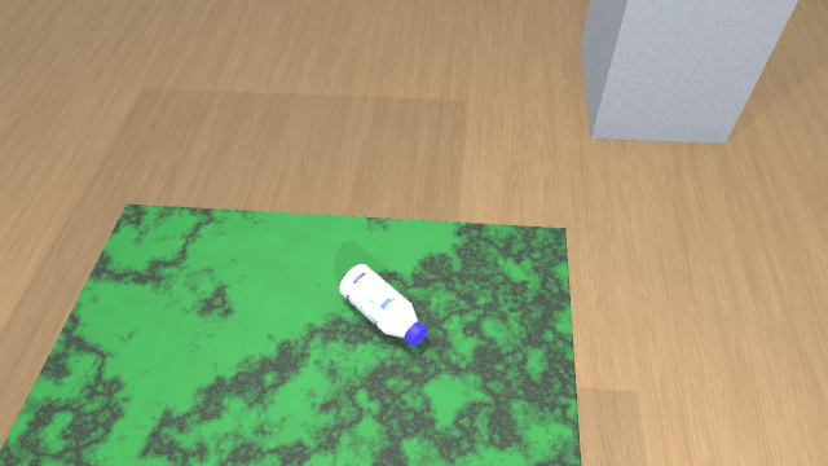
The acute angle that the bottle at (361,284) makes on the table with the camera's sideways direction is 45°.
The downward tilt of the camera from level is 52°.
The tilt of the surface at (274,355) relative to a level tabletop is 0°.
